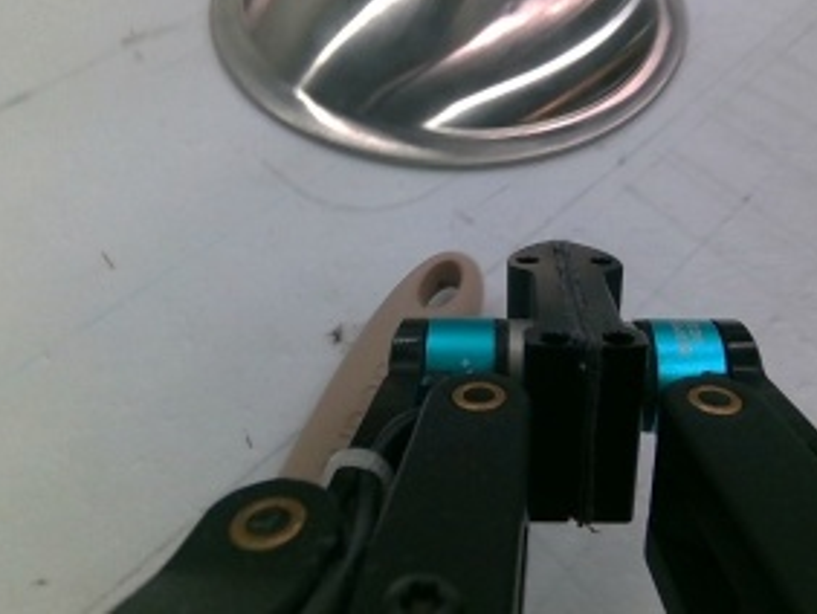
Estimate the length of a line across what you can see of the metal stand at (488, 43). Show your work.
Real size ≈ 14.2 cm
Edges: (212, 43), (685, 43)
Size in the image = 685 − 212 = 473 px
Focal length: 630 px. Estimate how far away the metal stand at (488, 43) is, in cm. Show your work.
Distance = focal length × real size / size in the image = 630 × 14.2 / 473 = 18.9 cm
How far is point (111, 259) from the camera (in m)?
0.143
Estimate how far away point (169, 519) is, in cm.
11.4
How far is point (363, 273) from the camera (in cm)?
14.5
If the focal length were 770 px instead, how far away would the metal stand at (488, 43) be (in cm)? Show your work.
Distance = focal length × real size / size in the image = 770 × 14.2 / 473 = 23.1 cm
